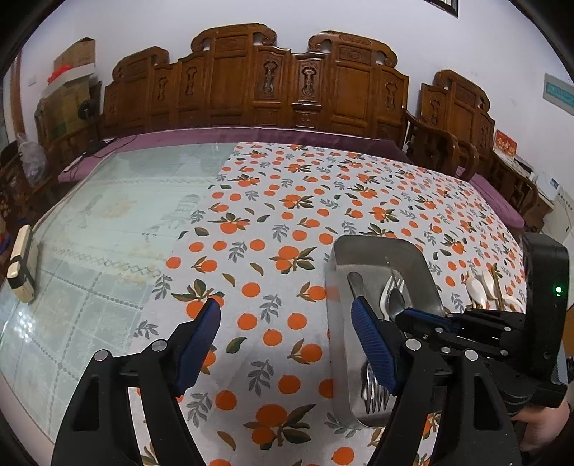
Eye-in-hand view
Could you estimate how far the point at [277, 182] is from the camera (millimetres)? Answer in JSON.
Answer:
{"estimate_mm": 436}
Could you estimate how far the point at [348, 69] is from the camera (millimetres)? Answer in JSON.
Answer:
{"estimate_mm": 917}
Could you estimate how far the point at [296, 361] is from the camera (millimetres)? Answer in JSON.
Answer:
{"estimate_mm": 200}
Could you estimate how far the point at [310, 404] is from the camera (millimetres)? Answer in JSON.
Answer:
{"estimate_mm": 168}
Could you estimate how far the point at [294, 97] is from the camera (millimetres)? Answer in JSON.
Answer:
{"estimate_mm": 1032}
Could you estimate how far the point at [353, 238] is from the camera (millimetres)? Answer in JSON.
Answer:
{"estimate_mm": 259}
